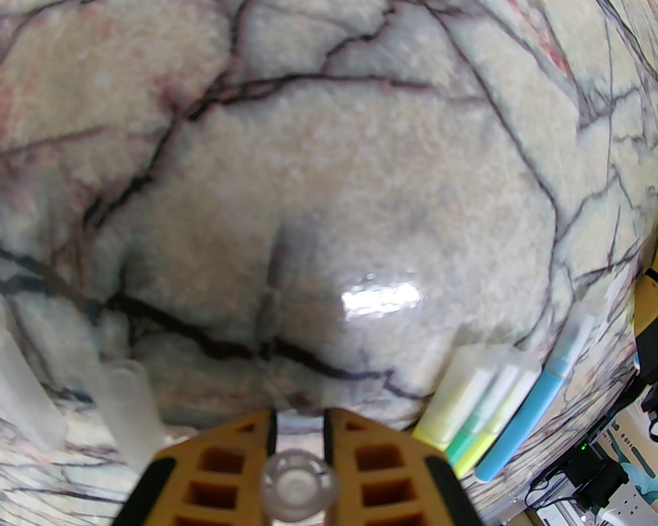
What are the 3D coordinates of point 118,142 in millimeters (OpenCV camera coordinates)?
(-33, -20, 54)

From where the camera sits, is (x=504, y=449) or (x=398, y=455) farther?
(x=504, y=449)

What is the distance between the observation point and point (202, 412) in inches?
3.33

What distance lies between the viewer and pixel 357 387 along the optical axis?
9.3cm

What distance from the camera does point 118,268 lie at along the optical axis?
0.208ft

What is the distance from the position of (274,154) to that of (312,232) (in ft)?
0.059

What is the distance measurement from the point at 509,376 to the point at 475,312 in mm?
33

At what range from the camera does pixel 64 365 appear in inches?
2.71

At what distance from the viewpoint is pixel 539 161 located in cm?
7.7

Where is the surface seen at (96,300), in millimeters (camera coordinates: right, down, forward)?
(-44, 11, 65)

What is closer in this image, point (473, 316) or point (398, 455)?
point (398, 455)

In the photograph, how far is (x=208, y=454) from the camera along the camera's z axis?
0.217 feet

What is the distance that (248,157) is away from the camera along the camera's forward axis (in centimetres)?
6.1

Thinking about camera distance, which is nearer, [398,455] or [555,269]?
[398,455]

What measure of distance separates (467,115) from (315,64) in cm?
3.7

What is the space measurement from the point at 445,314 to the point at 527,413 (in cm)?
10.9

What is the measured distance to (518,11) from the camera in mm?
57

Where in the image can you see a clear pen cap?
(298, 483)
